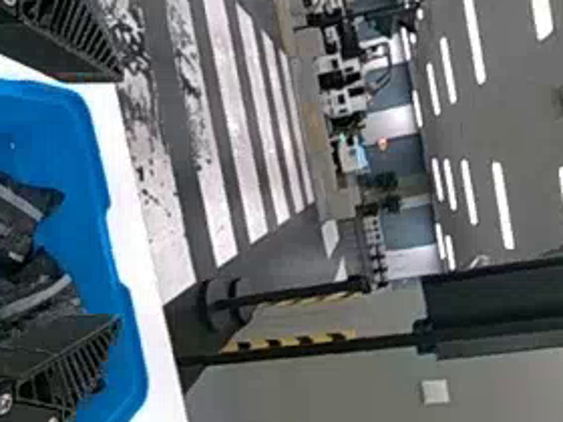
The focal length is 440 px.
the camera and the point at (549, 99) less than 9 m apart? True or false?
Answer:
true
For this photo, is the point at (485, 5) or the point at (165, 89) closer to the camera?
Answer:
the point at (165, 89)
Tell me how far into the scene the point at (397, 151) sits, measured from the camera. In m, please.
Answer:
13.47 m
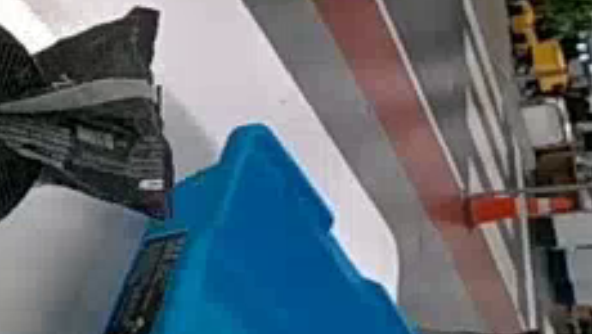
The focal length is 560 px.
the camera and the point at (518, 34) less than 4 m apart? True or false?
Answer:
false
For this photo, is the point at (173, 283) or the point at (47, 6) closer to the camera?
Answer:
the point at (173, 283)
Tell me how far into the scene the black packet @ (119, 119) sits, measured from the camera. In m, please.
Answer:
0.19 m
